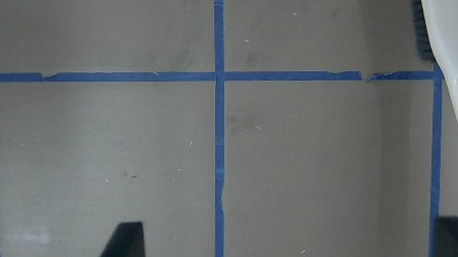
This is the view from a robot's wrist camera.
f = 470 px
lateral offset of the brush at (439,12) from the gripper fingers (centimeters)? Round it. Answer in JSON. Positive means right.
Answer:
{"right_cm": 17}
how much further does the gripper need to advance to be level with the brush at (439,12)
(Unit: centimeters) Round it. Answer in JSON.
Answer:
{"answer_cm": 31}
